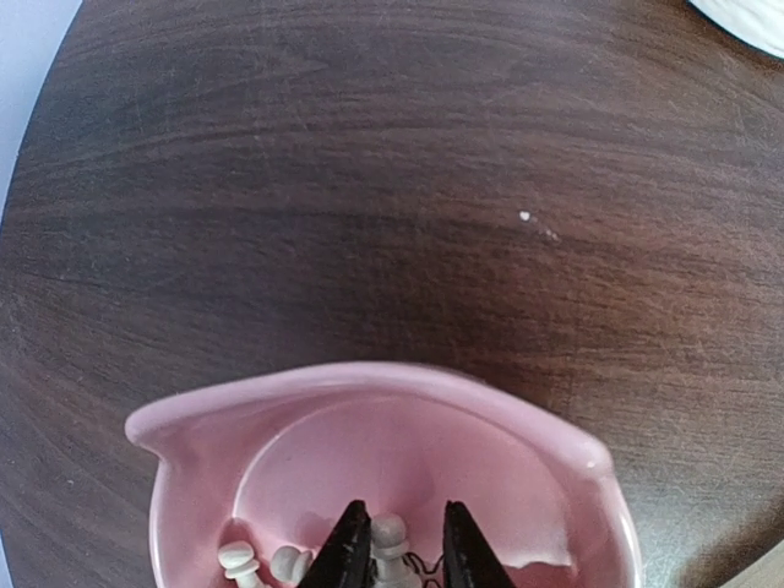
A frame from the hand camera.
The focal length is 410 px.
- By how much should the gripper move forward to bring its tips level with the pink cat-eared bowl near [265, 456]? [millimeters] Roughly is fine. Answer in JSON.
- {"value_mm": 21}
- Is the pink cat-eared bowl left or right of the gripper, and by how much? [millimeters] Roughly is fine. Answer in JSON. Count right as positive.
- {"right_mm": -42}
